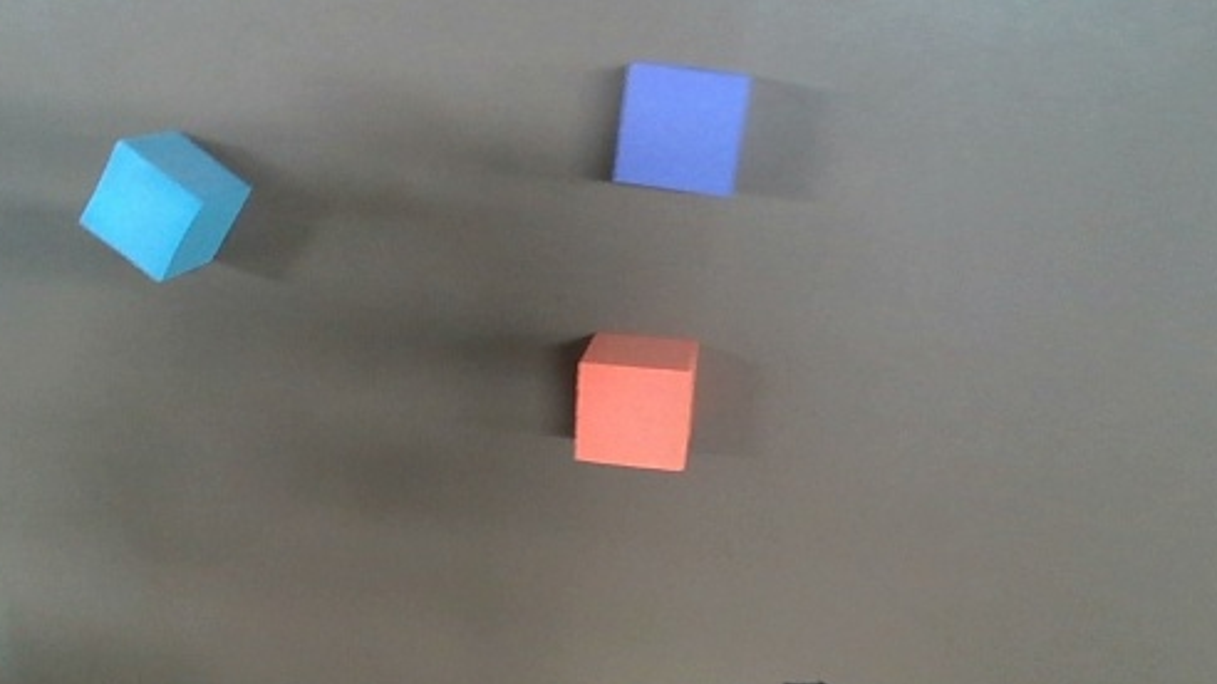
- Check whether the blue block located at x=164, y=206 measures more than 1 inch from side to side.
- yes
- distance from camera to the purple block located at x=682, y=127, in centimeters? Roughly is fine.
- About 49 centimeters.
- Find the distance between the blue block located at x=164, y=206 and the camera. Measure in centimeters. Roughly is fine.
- 54 centimeters.
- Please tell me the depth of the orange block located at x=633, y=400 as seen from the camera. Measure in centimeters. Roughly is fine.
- 54 centimeters or so.
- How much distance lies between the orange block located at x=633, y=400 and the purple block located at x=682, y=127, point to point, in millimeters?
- I get 152 millimeters.
